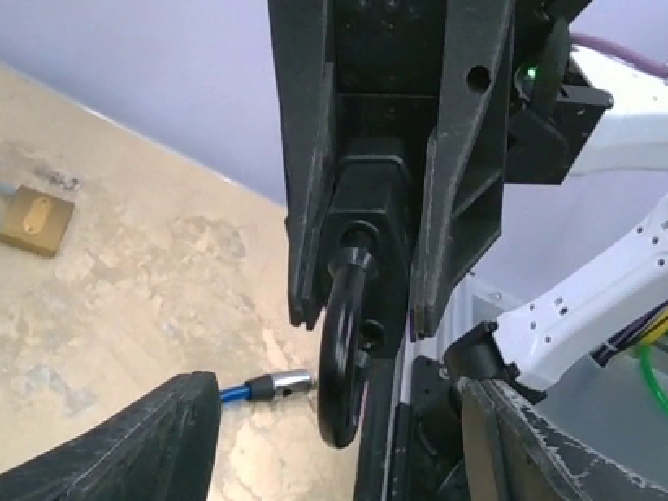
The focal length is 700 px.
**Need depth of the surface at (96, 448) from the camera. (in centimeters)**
Roughly 9.9 cm from the viewpoint.

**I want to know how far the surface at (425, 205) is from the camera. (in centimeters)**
Its depth is about 21.1 cm.

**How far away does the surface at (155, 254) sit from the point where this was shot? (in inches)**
Around 27.8 in.

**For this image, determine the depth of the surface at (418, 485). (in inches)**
Roughly 25.5 in.

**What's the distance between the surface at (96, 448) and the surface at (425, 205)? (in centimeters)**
Best guess: 13.4 cm.

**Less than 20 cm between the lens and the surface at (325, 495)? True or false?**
false

